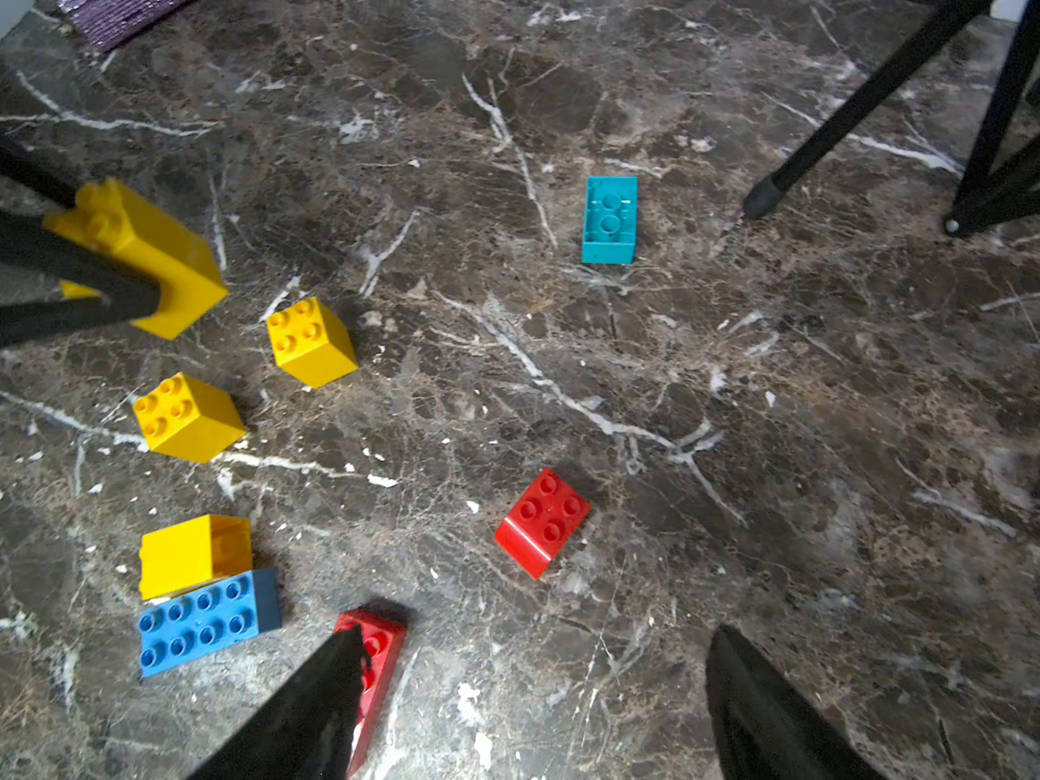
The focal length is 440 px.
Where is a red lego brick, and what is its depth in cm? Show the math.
Position in the image: (547, 515)
Edge pixels: (514, 558), (570, 486)
Size in pixels = √((570 - 514)² + (558 - 486)²) = 91 px
Actual size ≈ 4.6 cm
Distance from the camera = focal length · actual size / size in pixels = 440 · 4.6 / 91 = 22.2 cm
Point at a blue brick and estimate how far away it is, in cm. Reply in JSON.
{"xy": [231, 610], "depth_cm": 23.2}
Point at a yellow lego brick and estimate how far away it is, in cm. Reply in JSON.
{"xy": [114, 223], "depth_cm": 15.0}
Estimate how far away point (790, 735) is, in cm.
6.6
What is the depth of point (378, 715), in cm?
22.8
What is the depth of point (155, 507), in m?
0.272
